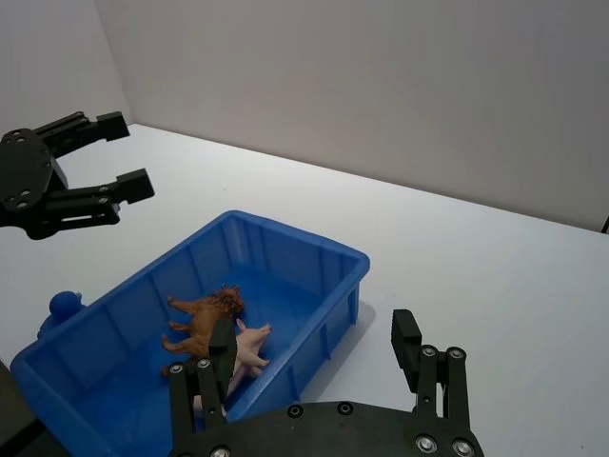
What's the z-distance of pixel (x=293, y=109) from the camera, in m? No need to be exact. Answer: Pixel (x=293, y=109) sits about 0.62 metres away.
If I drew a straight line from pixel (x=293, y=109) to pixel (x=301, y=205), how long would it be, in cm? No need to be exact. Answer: My estimate is 18 centimetres.
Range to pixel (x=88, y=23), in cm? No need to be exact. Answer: Depth: 76 centimetres.
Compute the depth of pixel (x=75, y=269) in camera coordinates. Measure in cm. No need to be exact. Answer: It's about 47 centimetres away.
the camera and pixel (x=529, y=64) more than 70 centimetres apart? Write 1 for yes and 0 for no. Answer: 0
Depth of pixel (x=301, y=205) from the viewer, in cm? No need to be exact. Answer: Depth: 55 centimetres.
